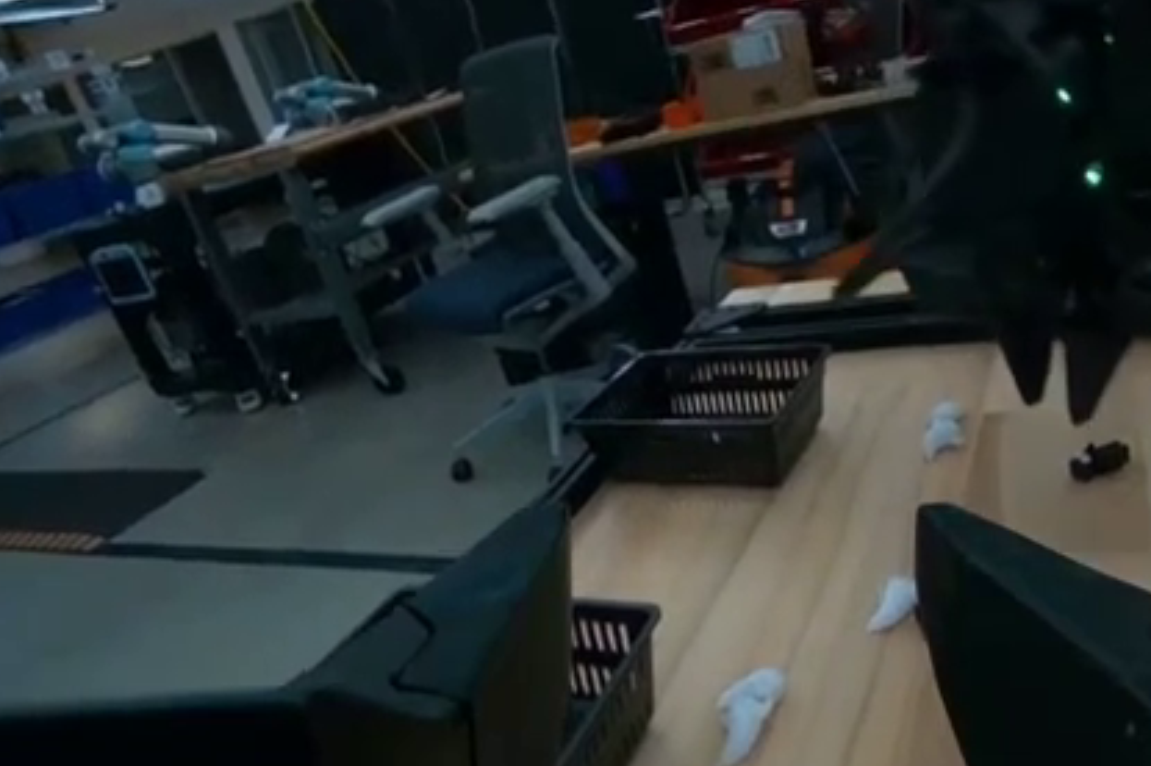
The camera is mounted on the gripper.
### Edge to edge, how wide is the black bin near (714, 437) (cm)? A rough figure will do. Tell me briefly.
16 cm wide.

### At what distance from the camera does the black bin near (714, 437) appear (cm)? A rough figure will do. Tell me briefly.
Somewhere near 56 cm.

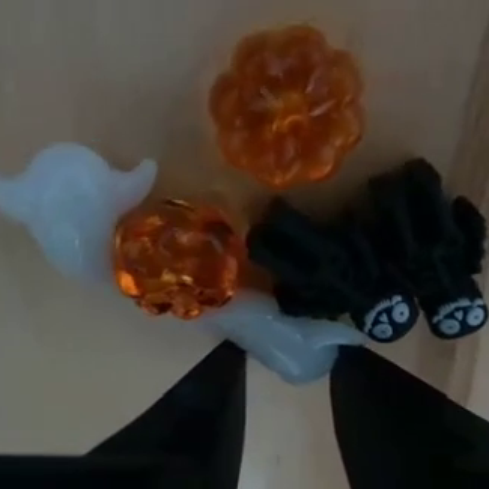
### Edge to edge, how wide is the orange trinket near (285, 95) (cm)? A rough figure will do. Tell me briefly.
2 cm wide.

### At what distance from the camera does the white ghost near (71, 194) appear (cm)? A rough figure will do. Tell me briefly.
Somewhere near 8 cm.

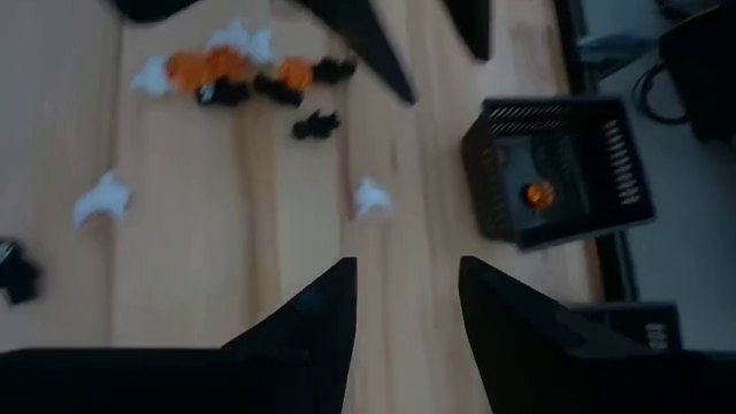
### At what distance from the camera does the small orange pumpkin near (294, 69) appear (cm)? A rough figure will do. Tell me briefly.
Somewhere near 26 cm.

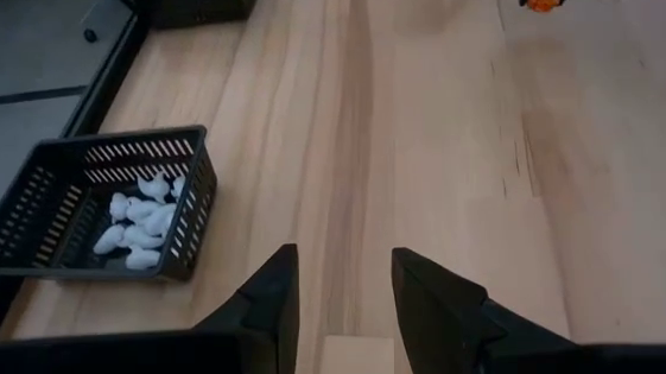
### At what distance from the camera does the slotted black bin near (49, 221) appear (cm)? A rough figure will do. Tell me briefly.
Somewhere near 30 cm.

